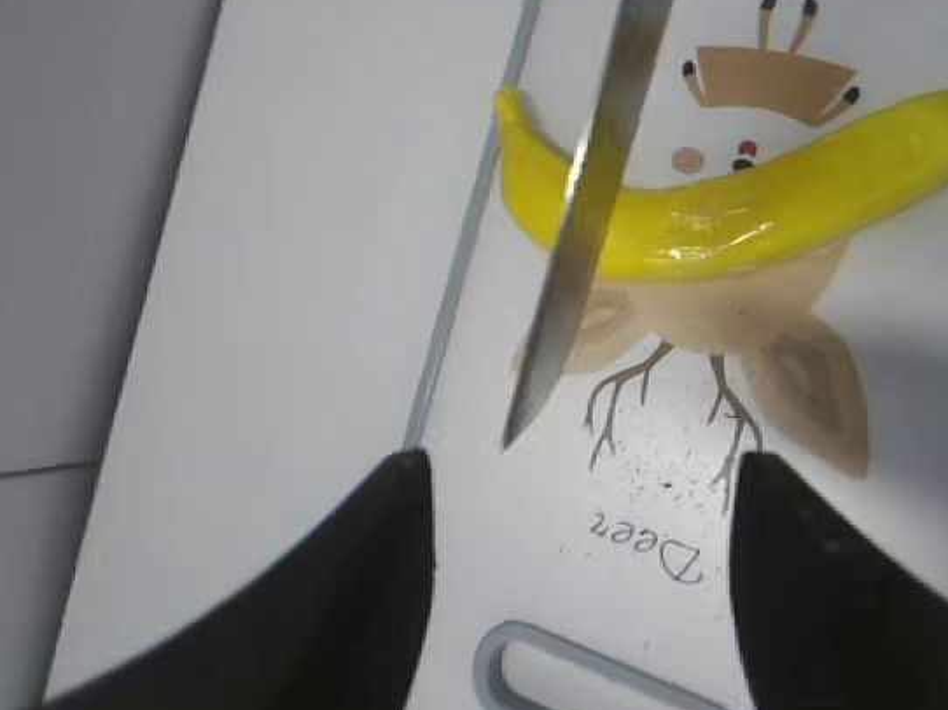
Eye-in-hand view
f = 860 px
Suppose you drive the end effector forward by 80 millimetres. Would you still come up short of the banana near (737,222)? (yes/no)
Yes

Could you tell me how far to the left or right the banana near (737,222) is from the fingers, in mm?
Right by 56 millimetres

